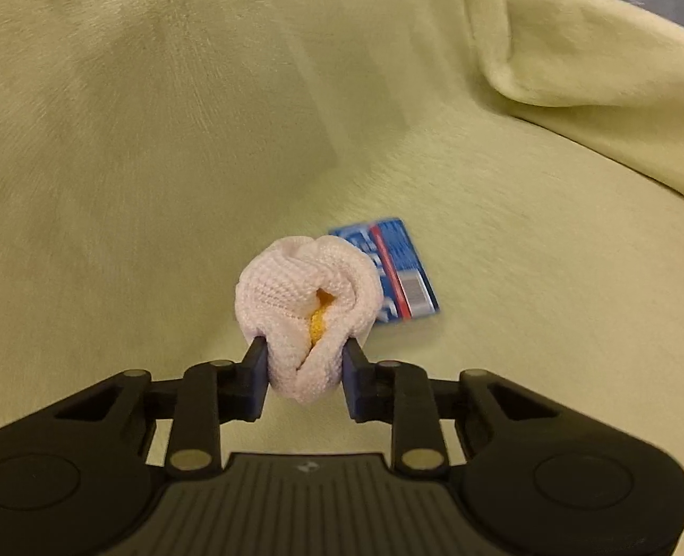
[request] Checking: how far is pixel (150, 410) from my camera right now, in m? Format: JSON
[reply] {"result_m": 0.087}
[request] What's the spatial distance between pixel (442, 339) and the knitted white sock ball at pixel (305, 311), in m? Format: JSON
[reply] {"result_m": 0.118}
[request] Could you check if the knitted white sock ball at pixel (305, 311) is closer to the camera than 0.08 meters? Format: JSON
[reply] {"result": false}
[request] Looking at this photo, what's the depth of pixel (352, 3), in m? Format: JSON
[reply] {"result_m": 0.200}
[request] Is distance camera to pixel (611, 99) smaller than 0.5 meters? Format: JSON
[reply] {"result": true}
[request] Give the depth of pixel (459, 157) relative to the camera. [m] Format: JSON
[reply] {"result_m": 0.342}
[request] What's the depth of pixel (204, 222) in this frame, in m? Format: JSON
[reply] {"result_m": 0.186}
